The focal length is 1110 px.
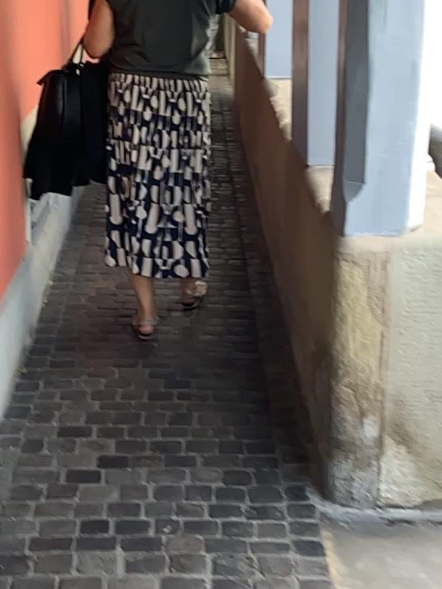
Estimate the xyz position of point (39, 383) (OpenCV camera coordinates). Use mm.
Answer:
(-606, 299, 3689)

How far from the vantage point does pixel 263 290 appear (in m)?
4.21

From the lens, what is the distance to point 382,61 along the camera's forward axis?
2.64 meters

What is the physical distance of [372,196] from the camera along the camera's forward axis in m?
2.75

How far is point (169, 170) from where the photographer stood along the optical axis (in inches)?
156

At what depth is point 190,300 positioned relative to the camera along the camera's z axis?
4382mm

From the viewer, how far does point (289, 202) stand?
13.6 ft

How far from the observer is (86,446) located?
10.7 feet

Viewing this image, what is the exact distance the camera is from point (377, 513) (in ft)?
9.73

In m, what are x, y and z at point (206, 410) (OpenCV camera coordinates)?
(-0.05, 0.37, 3.55)

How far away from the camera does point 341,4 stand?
267 cm
